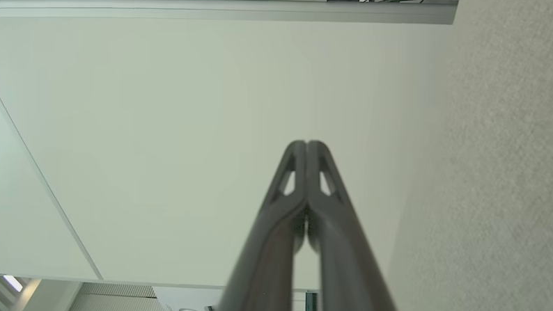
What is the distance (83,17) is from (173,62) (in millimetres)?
183

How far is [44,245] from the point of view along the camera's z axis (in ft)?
3.942

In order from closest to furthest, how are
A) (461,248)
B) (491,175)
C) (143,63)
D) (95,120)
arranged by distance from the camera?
1. (491,175)
2. (461,248)
3. (143,63)
4. (95,120)

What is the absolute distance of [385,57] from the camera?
0.666m

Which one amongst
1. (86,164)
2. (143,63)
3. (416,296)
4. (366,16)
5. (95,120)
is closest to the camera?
(416,296)

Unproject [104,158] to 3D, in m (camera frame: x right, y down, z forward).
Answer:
(-0.444, 0.006, 0.928)

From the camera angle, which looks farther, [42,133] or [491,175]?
[42,133]

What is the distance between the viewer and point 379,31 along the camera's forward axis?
633 millimetres

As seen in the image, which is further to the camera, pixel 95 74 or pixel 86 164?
pixel 86 164

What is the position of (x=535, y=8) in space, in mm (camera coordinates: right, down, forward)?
(158, -90, 187)

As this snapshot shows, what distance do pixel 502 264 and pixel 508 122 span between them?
0.097 m

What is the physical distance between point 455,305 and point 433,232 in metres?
0.078

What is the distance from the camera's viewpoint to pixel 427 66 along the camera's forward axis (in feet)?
2.189

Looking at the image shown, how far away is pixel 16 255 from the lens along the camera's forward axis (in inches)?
49.50

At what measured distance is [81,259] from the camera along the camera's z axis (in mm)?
1239

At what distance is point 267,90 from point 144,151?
0.371m

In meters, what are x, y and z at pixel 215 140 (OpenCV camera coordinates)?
(-0.150, -0.040, 0.854)

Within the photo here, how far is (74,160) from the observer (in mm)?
938

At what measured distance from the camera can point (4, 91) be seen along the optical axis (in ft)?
2.666

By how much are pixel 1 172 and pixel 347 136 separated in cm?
93.8

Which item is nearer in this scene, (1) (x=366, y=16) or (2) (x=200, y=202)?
(1) (x=366, y=16)

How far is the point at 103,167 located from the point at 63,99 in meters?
0.209

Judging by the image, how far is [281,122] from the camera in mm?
802
